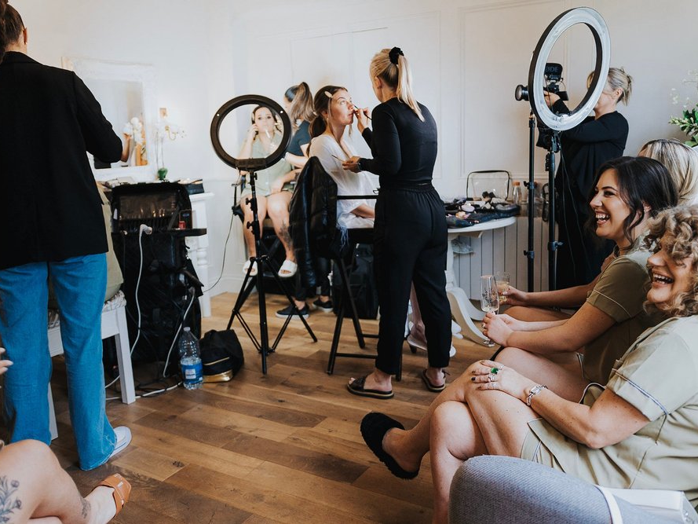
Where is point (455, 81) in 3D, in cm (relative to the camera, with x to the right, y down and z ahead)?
(73, -123, 436)

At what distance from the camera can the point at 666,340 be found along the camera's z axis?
4.18ft

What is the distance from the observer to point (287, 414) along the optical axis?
292 centimetres

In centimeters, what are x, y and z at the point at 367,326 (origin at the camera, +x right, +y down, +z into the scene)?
(12, 42, 422)

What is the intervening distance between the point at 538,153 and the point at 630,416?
312cm

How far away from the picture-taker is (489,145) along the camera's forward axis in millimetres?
4325

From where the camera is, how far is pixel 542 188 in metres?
4.05

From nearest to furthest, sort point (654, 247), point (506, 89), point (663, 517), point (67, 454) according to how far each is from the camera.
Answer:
point (663, 517)
point (654, 247)
point (67, 454)
point (506, 89)

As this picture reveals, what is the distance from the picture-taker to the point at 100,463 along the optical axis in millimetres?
2537

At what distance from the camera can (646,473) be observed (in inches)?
51.9

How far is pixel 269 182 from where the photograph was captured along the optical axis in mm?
4902

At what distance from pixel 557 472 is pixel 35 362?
195 centimetres

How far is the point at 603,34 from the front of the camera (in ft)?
8.76

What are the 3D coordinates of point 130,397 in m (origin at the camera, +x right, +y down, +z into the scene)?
(-1.06, 0.66, 3.13)

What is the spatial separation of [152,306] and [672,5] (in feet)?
11.1

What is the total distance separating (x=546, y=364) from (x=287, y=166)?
328 cm

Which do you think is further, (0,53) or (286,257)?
(286,257)

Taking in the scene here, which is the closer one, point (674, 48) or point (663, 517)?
point (663, 517)

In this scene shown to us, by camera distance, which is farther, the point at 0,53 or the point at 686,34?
the point at 686,34

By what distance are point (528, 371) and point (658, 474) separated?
617 millimetres

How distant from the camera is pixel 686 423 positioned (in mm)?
1279

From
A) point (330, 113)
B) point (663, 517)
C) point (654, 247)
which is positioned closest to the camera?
point (663, 517)

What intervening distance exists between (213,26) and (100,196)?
2883mm
